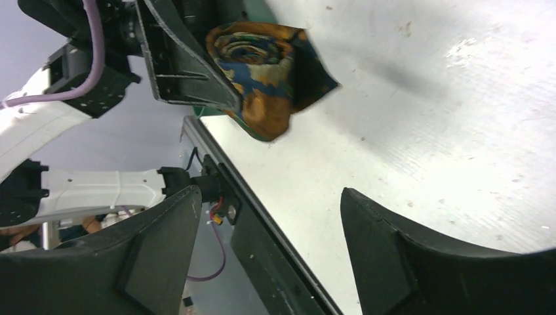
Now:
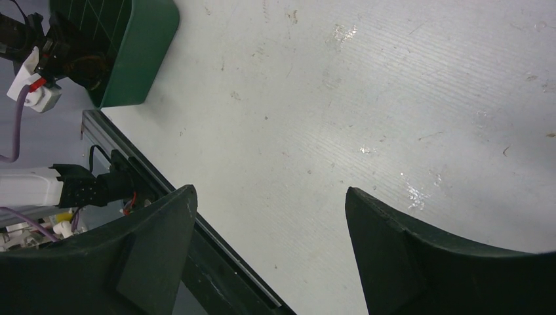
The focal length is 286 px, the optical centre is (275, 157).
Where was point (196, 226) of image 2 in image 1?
[276, 240]
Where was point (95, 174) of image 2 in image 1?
[190, 176]
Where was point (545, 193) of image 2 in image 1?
out of view
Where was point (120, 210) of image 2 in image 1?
[207, 213]
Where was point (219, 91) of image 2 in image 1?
[313, 107]
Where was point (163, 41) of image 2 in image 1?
hidden
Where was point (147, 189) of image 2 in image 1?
[232, 196]
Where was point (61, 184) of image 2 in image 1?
[162, 183]
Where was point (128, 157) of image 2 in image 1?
[218, 163]
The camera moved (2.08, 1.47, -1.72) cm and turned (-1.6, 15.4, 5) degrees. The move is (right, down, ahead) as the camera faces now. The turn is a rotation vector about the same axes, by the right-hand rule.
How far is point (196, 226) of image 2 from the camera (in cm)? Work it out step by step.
Match in image 1: (276, 240)
Lens distortion: small
Without the rotation = (276, 240) rotated by (1.6, -15.4, -5) degrees = (205, 237)
Shift in y = 237 - 226 = 11 px
Pixels from centre = 237 - 157 = 80 px
Depth = (focal length * move down - pixels from centre * move ahead) / shift = (286 * 1.47 - 80 * (-1.72)) / 11 = (420.42 - (-137.6)) / 11 = 558.02 / 11 = 50.7 cm
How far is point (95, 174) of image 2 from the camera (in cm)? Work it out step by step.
Match in image 1: (190, 176)
Lens distortion: small
Without the rotation = (190, 176) rotated by (1.6, -15.4, -5) degrees = (99, 182)
Shift in y = 182 - 174 = 8 px, too small to triangulate
Estimated depth: about 77.8 cm
